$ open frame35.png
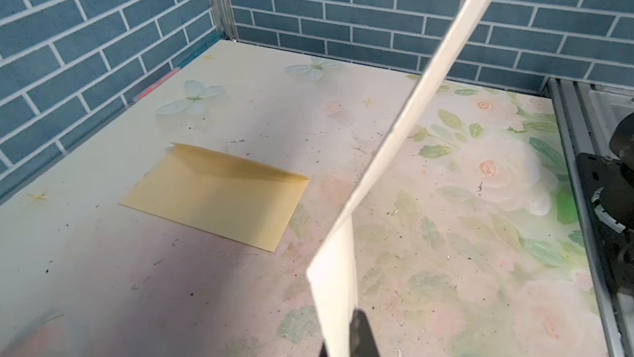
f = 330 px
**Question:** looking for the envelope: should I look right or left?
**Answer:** left

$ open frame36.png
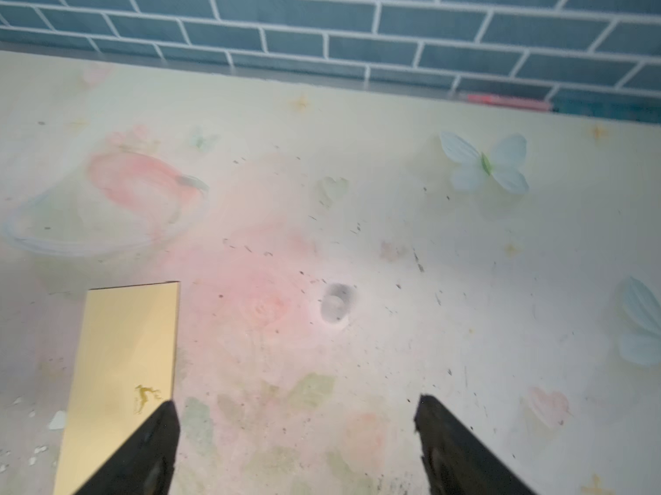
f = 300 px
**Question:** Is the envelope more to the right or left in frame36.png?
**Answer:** left

